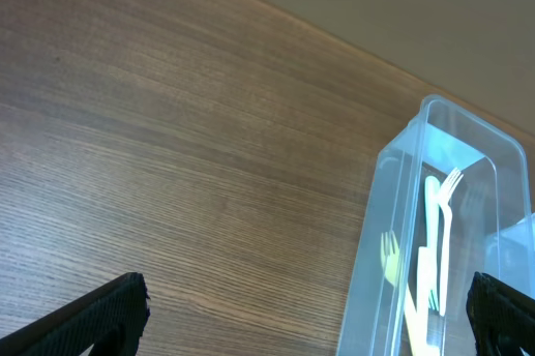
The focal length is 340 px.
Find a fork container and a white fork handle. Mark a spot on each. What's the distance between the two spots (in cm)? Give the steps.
Fork container: pixel (447, 140), depth: about 37.2 cm
White fork handle: pixel (445, 210), depth: about 39.8 cm
Offset in the image plane: about 8.2 cm
Depth offset = 39.8 - 37.2 = 2.6 cm
Total distance = sqrt(offset in the image plane^2 + depth offset^2) = sqrt(8.2^2 + 2.6^2) = 8.6 cm
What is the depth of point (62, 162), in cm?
27.6
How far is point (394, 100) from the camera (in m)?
0.460
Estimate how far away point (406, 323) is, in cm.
32.5
